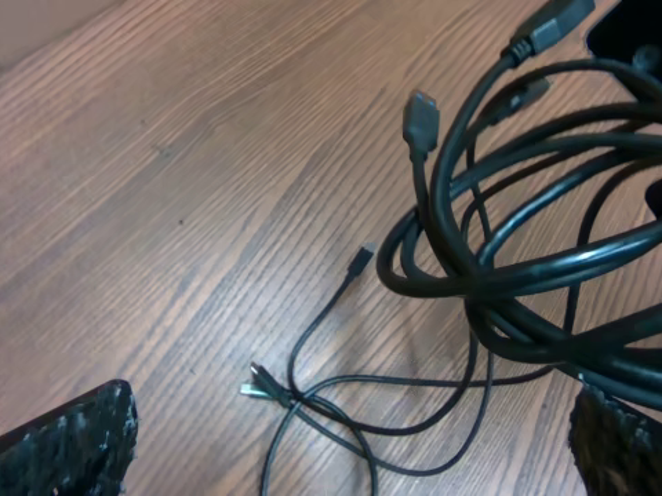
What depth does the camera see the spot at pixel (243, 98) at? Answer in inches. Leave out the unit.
17.1
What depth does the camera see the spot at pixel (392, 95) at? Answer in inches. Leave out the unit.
18.0
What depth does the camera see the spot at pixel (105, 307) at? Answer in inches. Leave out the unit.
13.7
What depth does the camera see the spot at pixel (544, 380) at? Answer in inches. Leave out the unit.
14.3
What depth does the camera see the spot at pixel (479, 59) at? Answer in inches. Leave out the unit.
19.3
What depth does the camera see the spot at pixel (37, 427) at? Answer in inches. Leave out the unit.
2.9
